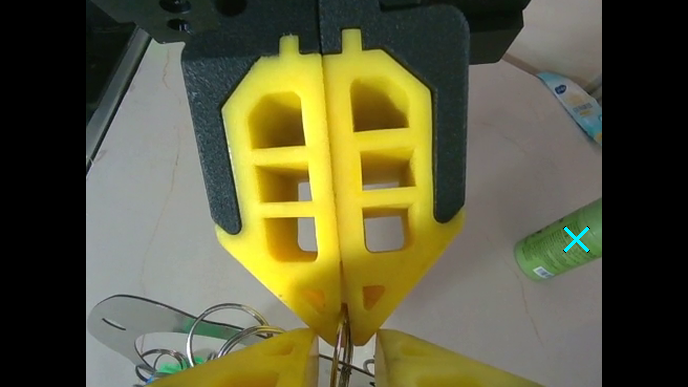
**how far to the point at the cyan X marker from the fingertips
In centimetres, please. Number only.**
36.5

